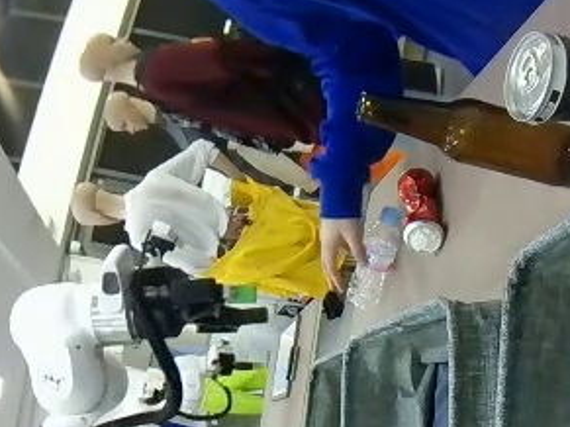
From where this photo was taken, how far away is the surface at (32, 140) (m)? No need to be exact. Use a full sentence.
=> The range from the camera to the surface at (32, 140) is 5.2 metres.
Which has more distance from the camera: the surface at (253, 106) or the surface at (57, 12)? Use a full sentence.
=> Given the surface at (57, 12) and the surface at (253, 106), the farther one from the lens is the surface at (57, 12).
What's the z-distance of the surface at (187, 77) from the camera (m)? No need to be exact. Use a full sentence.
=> The camera sees the surface at (187, 77) at a depth of 2.1 metres.
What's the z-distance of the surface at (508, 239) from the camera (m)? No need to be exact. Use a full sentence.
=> The z-distance from the camera to the surface at (508, 239) is 0.7 metres.
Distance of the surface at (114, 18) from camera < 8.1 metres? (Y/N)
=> Y
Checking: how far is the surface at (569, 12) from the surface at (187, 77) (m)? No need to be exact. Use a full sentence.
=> The direct distance between the surface at (569, 12) and the surface at (187, 77) works out to 1.6 metres.
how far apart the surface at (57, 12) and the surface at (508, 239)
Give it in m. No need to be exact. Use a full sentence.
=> Going straight from the surface at (57, 12) to the surface at (508, 239) covers 5.1 metres.
